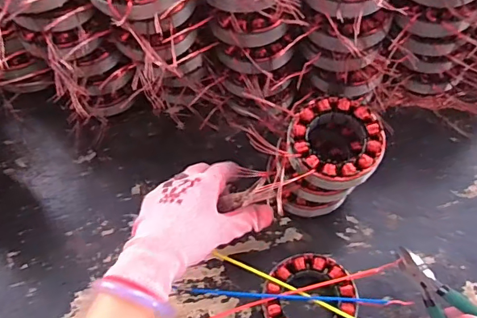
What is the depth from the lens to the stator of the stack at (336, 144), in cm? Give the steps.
Opposite edges: (286, 142), (386, 142)
Physical span parallel to the image plane ≈ 9.5 cm
Span in the image = 386 - 286 = 100 px
Focal length ≈ 450 px
Distance from the camera = focal length · physical span / span in the image = 450 · 9.5 / 100 = 42.8 cm
